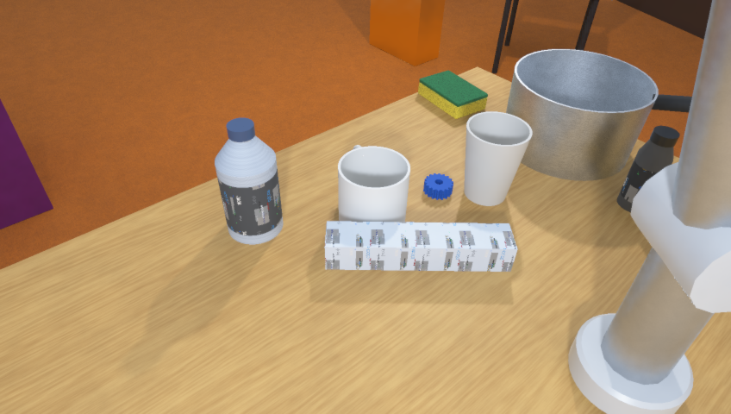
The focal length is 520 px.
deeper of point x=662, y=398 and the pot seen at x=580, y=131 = The pot seen at x=580, y=131.
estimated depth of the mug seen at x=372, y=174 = 69.0 cm.
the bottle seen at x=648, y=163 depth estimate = 65.3 cm.
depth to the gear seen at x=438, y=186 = 70.9 cm.
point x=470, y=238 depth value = 59.9 cm.
